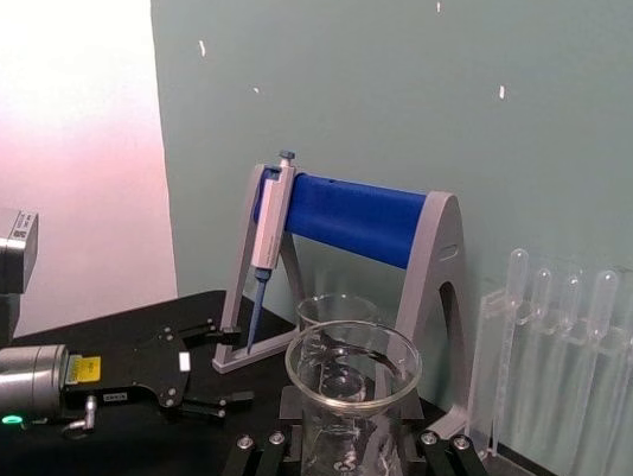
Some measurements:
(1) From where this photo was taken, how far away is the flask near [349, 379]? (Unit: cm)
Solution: 16.2 cm, roughly.
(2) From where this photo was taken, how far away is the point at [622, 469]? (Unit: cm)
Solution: 39.2 cm, roughly.
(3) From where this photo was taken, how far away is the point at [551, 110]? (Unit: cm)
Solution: 39.8 cm, roughly.
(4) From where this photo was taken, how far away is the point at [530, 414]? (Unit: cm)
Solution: 45.3 cm, roughly.
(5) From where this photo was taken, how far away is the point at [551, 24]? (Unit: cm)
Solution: 38.7 cm, roughly.
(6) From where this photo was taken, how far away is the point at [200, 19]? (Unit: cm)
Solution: 84.4 cm, roughly.
